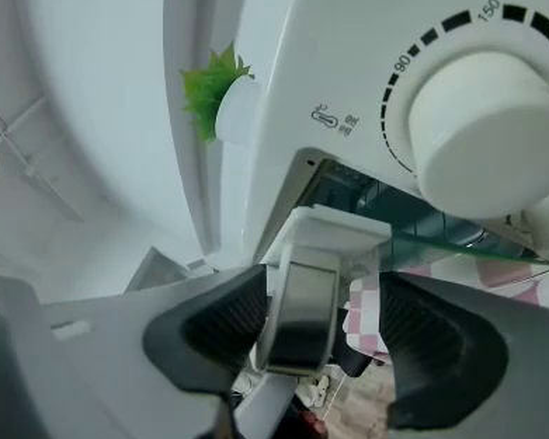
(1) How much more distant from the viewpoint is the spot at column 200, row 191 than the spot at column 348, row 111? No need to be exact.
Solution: roughly 1.4 metres
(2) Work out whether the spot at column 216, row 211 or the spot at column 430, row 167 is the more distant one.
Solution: the spot at column 216, row 211
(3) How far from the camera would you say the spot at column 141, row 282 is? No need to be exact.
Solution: roughly 2.8 metres
